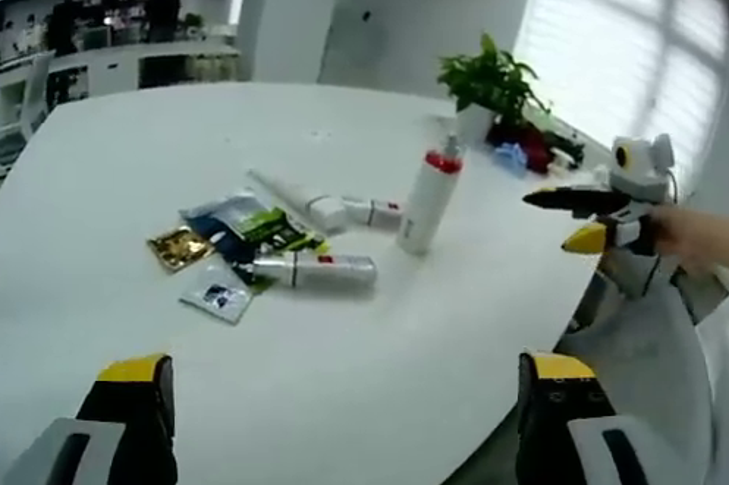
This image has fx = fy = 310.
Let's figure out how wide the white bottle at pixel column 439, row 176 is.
approx. 43 mm
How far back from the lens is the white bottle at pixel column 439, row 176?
approx. 327 mm
